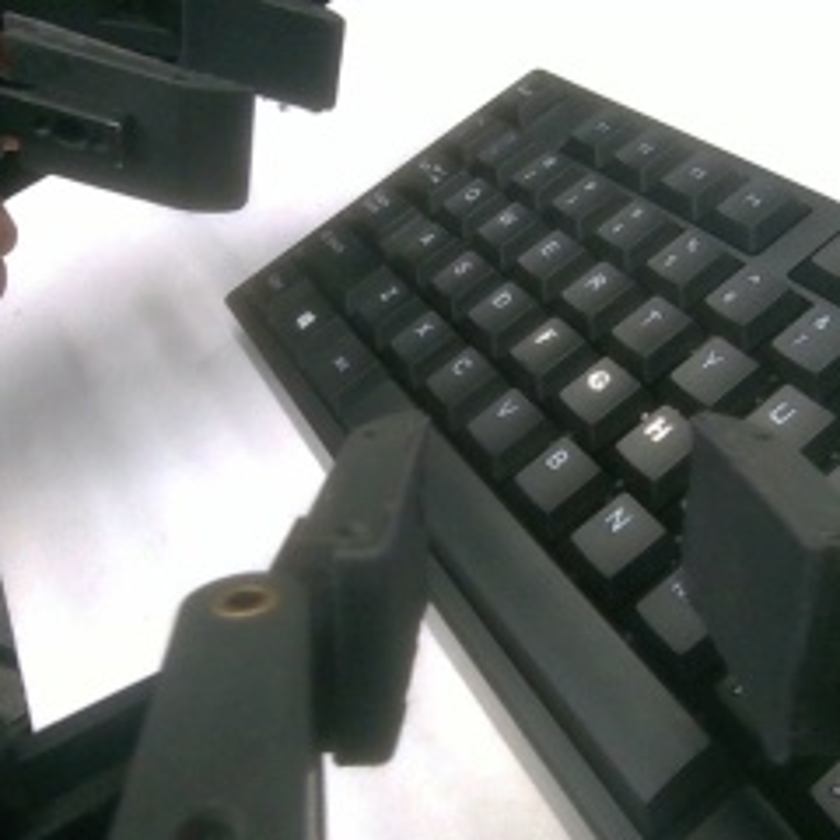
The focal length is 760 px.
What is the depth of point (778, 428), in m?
0.145
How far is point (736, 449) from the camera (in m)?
0.088
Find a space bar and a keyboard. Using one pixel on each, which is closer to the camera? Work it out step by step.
Space bar: at (642, 743), depth ≈ 12.1 cm
Keyboard: at (579, 285), depth ≈ 18.4 cm
Depths: 12.1 < 18.4
Closer: space bar
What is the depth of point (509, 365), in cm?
18.0
